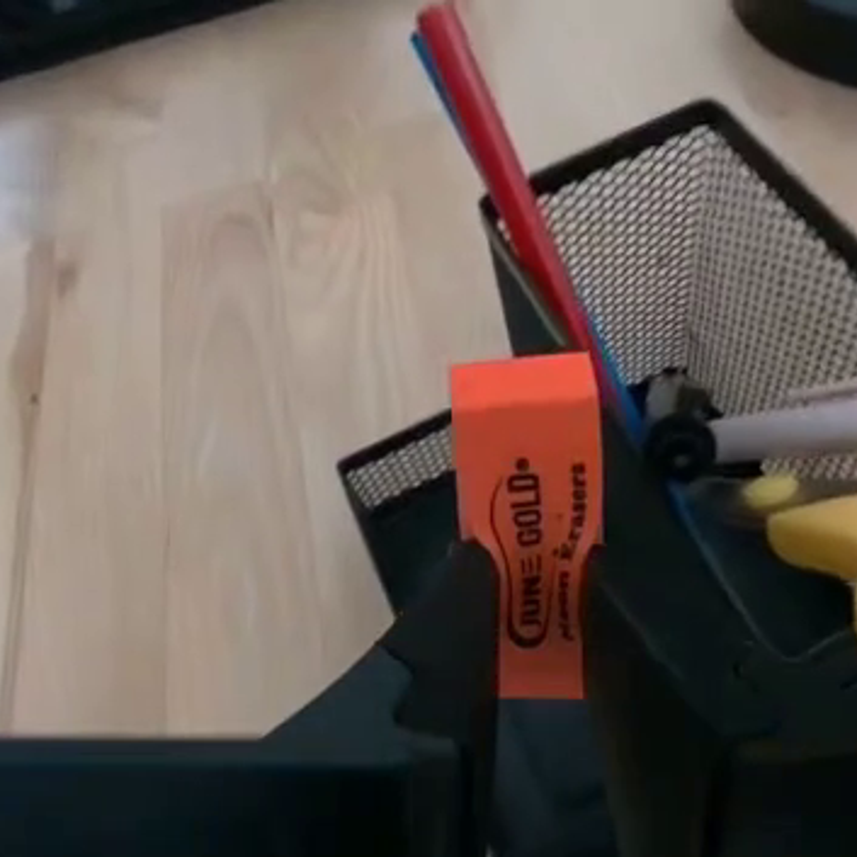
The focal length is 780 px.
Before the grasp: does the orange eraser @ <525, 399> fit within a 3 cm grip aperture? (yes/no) yes
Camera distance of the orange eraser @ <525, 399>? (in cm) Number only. 10.1
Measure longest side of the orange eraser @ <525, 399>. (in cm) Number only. 4.8
